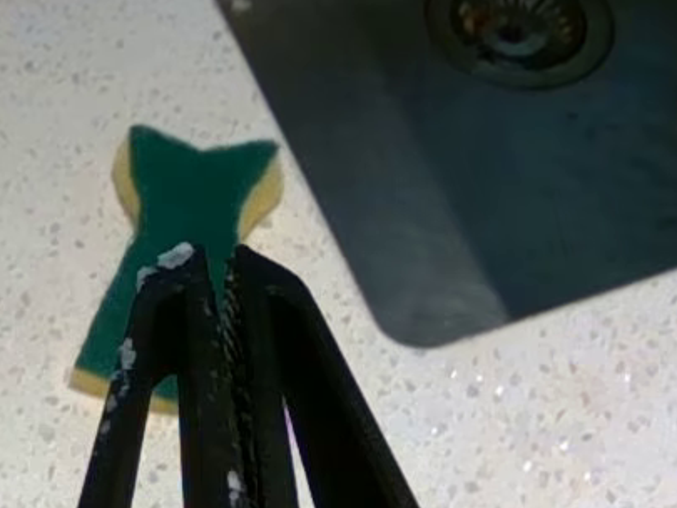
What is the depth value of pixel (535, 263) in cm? 65.2
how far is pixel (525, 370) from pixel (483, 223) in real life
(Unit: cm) 31.5
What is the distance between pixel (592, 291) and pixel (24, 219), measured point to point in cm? 38.0
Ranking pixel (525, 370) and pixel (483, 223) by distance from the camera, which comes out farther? pixel (483, 223)
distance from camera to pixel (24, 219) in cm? 35.9
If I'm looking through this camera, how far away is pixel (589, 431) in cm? 34.4
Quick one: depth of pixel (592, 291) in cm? 64.9
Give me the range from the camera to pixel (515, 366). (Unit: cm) 35.3
